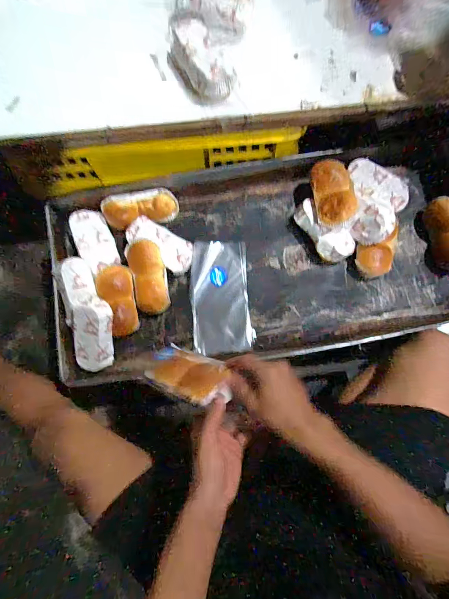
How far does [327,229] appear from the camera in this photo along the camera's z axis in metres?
0.63

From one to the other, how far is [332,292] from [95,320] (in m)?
0.46

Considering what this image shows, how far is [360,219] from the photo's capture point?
62.1cm

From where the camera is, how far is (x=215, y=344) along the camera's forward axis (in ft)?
2.12

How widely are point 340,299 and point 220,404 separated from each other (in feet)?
1.27

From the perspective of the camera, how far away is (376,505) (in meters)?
0.34

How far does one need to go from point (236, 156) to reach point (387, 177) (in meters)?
0.31

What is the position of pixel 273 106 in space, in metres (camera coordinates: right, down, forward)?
(0.087, -0.342, 0.581)

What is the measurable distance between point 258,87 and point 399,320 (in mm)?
519

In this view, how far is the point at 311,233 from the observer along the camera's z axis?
2.134ft

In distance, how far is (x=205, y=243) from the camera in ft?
2.17

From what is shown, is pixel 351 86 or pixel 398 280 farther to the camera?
pixel 398 280

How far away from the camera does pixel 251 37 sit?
0.62m

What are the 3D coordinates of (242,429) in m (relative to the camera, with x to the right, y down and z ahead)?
(0.023, 0.163, 0.412)

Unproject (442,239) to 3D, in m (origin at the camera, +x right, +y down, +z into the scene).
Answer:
(0.437, -0.121, 0.656)

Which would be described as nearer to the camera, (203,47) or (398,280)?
(203,47)

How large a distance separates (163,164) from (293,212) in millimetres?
283

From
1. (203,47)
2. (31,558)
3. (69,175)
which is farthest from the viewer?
(69,175)

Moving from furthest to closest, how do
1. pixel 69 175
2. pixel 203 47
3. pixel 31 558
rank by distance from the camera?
pixel 69 175
pixel 203 47
pixel 31 558

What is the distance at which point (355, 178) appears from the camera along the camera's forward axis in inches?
25.88

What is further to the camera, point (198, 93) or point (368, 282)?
point (368, 282)

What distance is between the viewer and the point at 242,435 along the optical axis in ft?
1.35

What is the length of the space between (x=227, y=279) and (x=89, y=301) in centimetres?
26.6
